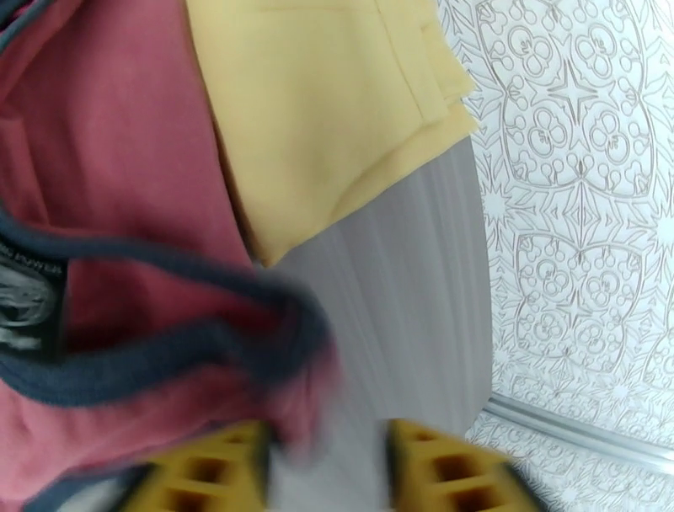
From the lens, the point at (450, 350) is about 348 mm away.
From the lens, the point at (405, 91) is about 193 mm away.
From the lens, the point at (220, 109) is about 126 mm away.
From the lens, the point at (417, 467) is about 64 mm away.
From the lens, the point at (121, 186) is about 111 mm away.
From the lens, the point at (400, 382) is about 294 mm away.
